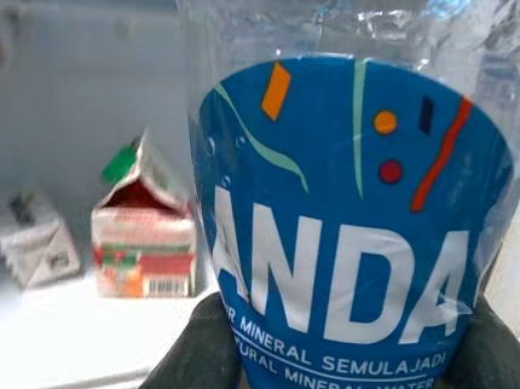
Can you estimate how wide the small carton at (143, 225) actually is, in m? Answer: 0.065 metres.
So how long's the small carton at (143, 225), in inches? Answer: 4.5 inches.
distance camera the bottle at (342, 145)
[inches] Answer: 2.2 inches.
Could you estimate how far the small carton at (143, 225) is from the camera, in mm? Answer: 331 millimetres.
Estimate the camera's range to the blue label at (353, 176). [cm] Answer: 5.7 centimetres.
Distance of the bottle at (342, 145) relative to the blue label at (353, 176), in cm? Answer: 0.4 centimetres.
